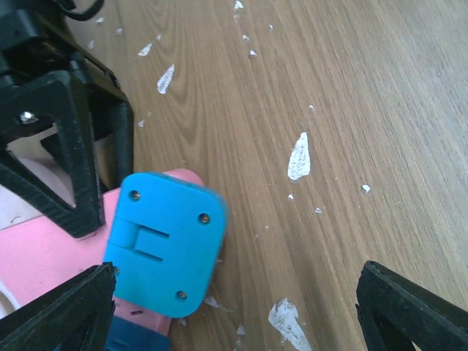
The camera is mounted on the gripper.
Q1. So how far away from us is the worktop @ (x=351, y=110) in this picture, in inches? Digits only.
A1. 6.4

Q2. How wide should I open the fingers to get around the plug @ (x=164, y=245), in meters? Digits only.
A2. 0.055

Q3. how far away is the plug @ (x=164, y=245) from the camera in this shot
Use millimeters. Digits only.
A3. 136

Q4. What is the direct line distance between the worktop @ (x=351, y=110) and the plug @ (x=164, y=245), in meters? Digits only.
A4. 0.126

